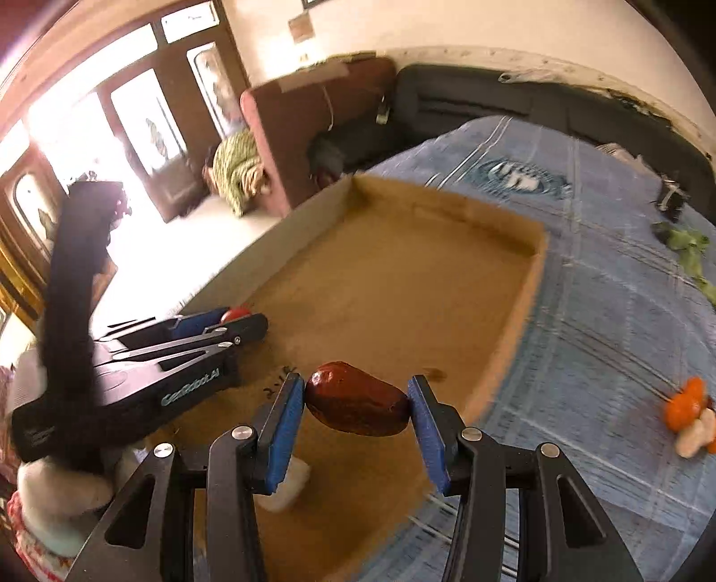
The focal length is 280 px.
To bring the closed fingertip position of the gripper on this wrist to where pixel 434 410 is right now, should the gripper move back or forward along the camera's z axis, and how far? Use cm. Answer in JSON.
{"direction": "back", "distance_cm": 4.1}

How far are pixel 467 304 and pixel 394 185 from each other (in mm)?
143

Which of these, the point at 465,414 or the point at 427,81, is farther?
the point at 427,81

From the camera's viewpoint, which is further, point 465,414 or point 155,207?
point 155,207

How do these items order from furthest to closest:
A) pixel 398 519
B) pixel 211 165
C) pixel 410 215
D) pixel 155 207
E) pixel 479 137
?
pixel 155 207
pixel 211 165
pixel 479 137
pixel 410 215
pixel 398 519

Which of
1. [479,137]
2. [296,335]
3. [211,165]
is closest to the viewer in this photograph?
[296,335]

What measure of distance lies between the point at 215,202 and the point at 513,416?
293.7 centimetres

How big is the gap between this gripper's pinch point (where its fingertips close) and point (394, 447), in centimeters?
4.6

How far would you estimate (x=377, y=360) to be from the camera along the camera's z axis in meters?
0.171

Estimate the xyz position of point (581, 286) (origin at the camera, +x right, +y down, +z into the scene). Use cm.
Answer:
(19.2, -1.9, 17.3)

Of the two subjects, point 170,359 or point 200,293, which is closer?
point 170,359

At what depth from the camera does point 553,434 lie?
0.119 m

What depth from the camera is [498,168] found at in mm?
307

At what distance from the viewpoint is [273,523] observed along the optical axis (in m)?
0.118

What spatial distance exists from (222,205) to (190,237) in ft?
1.457

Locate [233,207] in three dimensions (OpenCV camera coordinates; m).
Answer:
(-0.972, -0.817, 1.967)

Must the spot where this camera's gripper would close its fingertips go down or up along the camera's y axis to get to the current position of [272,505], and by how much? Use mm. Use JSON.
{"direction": "down", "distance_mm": 62}

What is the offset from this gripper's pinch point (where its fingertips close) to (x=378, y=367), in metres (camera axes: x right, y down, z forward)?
(0.014, 0.000, 0.039)

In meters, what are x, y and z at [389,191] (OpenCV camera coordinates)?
(0.036, -0.120, 0.261)

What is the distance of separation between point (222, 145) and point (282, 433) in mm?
2299

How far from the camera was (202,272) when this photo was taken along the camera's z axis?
1.661 m

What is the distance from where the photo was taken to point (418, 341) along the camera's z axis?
17.4 centimetres

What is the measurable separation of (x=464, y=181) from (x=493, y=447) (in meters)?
0.317

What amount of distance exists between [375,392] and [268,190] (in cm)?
171.0

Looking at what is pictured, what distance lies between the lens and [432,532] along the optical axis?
10.5 cm

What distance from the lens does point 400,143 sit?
4.130 feet

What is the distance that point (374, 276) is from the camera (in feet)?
0.713
